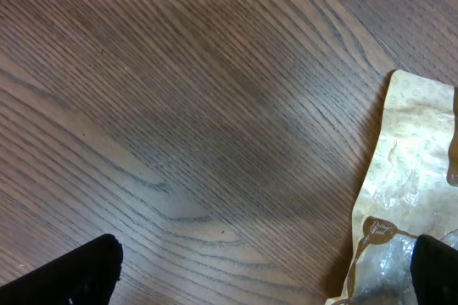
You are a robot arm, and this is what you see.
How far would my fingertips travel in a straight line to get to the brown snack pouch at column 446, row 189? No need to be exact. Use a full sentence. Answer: Distance from the claw tips to the brown snack pouch at column 446, row 189 is estimated at 0.17 m.
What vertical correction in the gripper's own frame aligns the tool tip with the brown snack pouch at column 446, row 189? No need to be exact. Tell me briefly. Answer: It's 0.04 m down in the gripper's frame.
